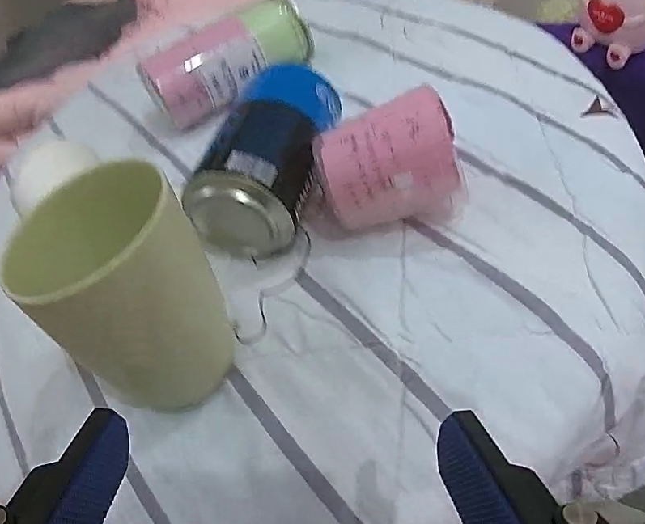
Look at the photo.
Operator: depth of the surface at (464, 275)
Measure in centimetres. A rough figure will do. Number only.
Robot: 24
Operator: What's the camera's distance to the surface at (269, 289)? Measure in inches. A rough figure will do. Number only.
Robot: 10
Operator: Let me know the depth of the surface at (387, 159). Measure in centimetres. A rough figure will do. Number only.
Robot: 23
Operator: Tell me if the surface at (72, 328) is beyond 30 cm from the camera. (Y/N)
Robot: N
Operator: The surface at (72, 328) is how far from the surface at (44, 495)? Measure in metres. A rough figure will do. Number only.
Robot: 0.10
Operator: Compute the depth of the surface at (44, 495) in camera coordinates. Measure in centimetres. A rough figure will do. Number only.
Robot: 7
